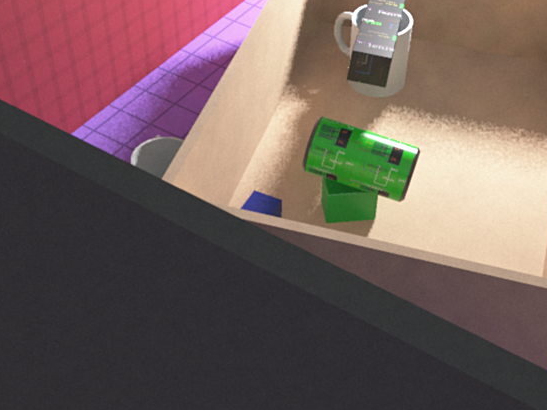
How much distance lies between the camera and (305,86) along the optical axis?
4.172 ft

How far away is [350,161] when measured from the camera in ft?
3.30

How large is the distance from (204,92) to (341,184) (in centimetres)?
30.1

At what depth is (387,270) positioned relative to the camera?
83.9 centimetres

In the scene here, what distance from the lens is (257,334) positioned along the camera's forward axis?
0.44m

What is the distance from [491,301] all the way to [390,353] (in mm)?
462

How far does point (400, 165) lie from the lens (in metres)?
1.00

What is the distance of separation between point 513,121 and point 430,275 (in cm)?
46.5

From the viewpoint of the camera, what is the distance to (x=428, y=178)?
113.7cm

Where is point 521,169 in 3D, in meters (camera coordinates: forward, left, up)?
(1.150, -0.314, 0.045)

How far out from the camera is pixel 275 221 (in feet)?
2.79

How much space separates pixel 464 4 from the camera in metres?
1.29

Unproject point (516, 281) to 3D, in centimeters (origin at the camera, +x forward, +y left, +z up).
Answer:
(79.7, -21.4, -6.7)
